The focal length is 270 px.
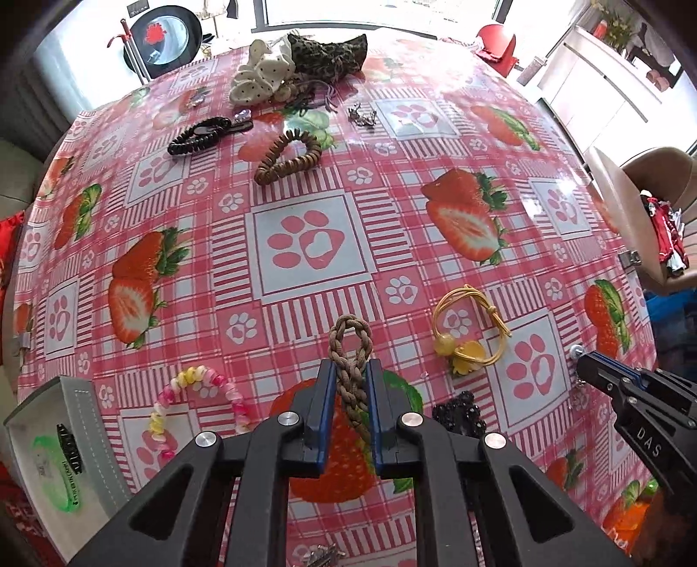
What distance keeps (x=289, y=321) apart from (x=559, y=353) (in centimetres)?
19.7

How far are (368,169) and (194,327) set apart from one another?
0.17 metres

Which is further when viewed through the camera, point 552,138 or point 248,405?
point 552,138

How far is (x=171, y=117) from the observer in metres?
0.22

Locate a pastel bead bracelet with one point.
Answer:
[196, 393]

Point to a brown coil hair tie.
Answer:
[288, 157]

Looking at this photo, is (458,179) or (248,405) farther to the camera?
(458,179)

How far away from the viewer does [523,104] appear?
0.876ft

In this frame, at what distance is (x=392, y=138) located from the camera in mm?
207

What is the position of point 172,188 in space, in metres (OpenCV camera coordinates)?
(-0.154, -0.094, 0.180)

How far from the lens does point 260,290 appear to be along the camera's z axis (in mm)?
159

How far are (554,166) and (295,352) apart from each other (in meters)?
0.34

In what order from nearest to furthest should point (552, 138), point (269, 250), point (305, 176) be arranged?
1. point (269, 250)
2. point (305, 176)
3. point (552, 138)

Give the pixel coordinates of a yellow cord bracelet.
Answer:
(468, 336)

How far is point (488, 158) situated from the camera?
20.9 cm

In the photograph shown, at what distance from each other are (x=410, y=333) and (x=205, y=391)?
12.9cm

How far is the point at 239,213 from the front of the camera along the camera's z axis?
175 mm

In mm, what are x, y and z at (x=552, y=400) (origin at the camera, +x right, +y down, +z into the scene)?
(147, 75, 146)

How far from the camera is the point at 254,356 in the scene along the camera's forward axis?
147 mm

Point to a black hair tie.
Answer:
(198,136)

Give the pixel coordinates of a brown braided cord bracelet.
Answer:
[349, 345]

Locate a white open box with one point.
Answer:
[74,445]

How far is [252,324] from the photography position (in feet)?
0.50
